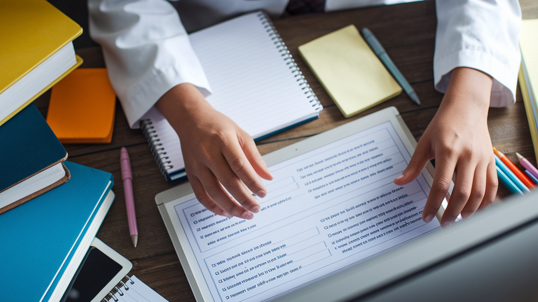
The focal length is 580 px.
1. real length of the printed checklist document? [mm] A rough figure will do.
278 millimeters
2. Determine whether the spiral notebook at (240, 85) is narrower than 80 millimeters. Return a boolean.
False
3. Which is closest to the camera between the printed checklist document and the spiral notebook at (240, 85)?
The printed checklist document
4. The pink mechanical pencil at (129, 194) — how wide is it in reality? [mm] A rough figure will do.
10 millimeters
